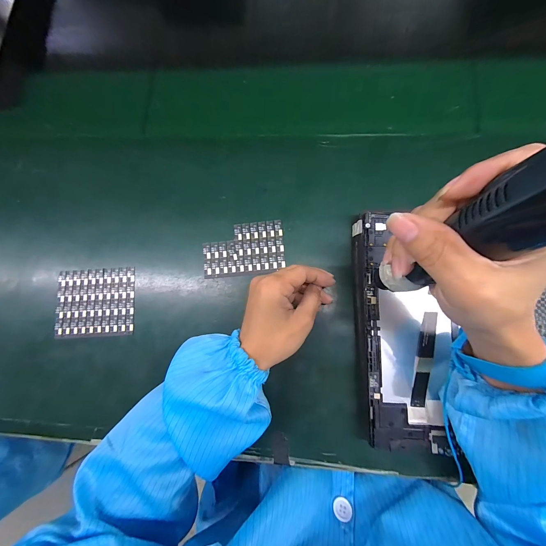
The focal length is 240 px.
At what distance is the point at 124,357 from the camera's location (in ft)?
0.97

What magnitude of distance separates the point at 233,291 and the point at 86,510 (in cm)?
22.9

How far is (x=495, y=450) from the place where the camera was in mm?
194

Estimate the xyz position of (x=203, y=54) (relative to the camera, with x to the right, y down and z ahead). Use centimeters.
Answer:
(-19.7, -61.4, 68.0)

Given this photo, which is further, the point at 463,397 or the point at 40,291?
the point at 40,291

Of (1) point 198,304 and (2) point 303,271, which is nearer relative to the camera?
(2) point 303,271

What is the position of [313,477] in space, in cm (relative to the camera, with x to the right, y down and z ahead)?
(4.4, 22.2, 26.2)

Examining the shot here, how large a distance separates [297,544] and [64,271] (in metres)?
0.39

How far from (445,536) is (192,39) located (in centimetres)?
102.3

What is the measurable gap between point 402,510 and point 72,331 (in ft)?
1.36

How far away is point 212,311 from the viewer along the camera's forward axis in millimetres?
292

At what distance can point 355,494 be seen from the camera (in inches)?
10.60

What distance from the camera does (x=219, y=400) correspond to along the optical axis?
201mm

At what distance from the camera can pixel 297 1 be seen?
0.73 m

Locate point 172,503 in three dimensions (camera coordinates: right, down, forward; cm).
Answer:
(-8.9, 20.3, 21.3)

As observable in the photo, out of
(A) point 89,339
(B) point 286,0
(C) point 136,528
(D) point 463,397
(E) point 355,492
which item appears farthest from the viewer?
(B) point 286,0

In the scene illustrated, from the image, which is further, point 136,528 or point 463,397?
point 136,528

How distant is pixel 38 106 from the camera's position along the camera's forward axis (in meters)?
0.39

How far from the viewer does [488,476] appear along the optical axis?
19.7 centimetres

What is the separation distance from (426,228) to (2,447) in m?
0.77

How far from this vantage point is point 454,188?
12.4cm

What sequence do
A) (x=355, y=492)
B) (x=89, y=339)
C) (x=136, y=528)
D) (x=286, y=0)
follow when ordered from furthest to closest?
(x=286, y=0) → (x=89, y=339) → (x=355, y=492) → (x=136, y=528)

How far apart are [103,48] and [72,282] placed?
1.657 ft
